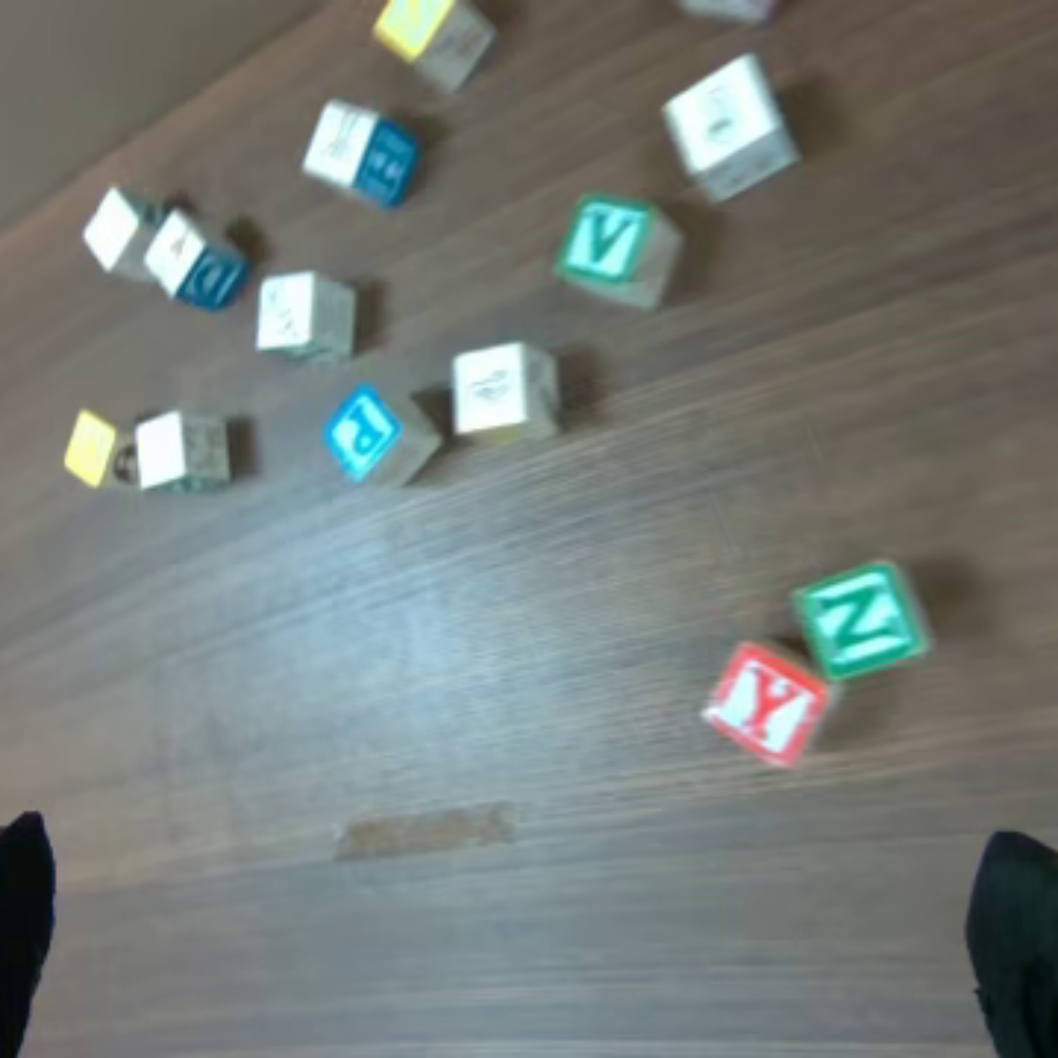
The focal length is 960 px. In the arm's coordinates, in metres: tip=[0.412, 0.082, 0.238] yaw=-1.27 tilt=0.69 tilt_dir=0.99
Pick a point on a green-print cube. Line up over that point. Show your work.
Green-print cube: pixel (862, 621)
Where the gripper would land: (863, 691)
Offset right in the picture ≈ 0.004 m
Offset up in the picture ≈ 0.024 m
Picture right, in the arm's axes = (cos(yaw), sin(yaw)) = (cos(-1.27), sin(-1.27)) = (0.296, -0.955)
Picture up, in the arm's axes = (-sin(yaw), cos(yaw)) = (0.955, 0.296)
Move = offset right * picture right + offset up * picture up = 0.004 * (0.296, -0.955) + 0.024 * (0.955, 0.296) = (0.024, 0.003) m
Goal = tip + move = (0.412, 0.082) + (0.024, 0.003) = (0.436, 0.085) m
Distance to move = sqrt(0.024^2 + 0.003^2) = 0.024 m
Already lined up (within 0.02 m)? 0.024 >= 0.02, so no
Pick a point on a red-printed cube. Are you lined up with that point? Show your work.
Red-printed cube: pixel (771, 703)
Where the gripper would land: (863, 691)
Offset right in the picture ≈ -0.024 m
Offset up in the picture ≈ -0.002 m
Picture right, in the arm's axes = (cos(yaw), sin(yaw)) = (cos(-1.27), sin(-1.27)) = (0.296, -0.955)
Picture up, in the arm's axes = (-sin(yaw), cos(yaw)) = (0.955, 0.296)
Move = offset right * picture right + offset up * picture up = -0.024 * (0.296, -0.955) + (-0.002) * (0.955, 0.296) = (-0.009, 0.022) m
Goal = tip + move = (0.412, 0.082) + (-0.009, 0.022) = (0.403, 0.104) m
Distance to move = sqrt((-0.009)^2 + 0.022^2) = 0.024 m
Lined up (within 0.02 m)? 0.024 >= 0.02, so no
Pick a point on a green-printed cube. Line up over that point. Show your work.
Green-printed cube: pixel (621, 251)
Where the gripper would land: (863, 691)
Offset right in the picture ≈ -0.073 m
Offset up in the picture ≈ 0.153 m
Picture right, in the arm's axes = (cos(yaw), sin(yaw)) = (cos(-1.27), sin(-1.27)) = (0.296, -0.955)
Picture up, in the arm's axes = (-sin(yaw), cos(yaw)) = (0.955, 0.296)
Move = offset right * picture right + offset up * picture up = -0.073 * (0.296, -0.955) + 0.153 * (0.955, 0.296) = (0.125, 0.115) m
Goal = tip + move = (0.412, 0.082) + (0.125, 0.115) = (0.537, 0.197) m
Distance to move = sqrt(0.125^2 + 0.115^2) = 0.170 m
Already lined up (within 0.02 m)? 0.170 >= 0.02, so no
